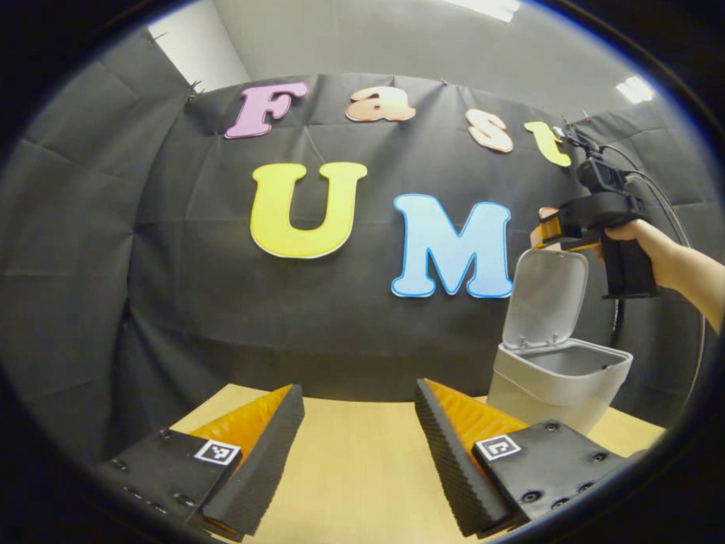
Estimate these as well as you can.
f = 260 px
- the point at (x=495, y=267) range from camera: 62.9 centimetres
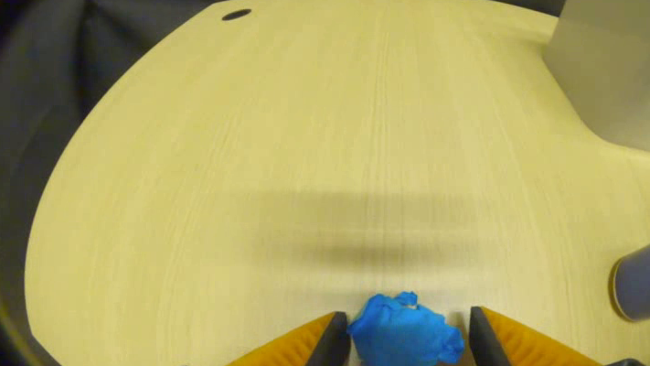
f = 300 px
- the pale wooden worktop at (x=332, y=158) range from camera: 19.4 centimetres
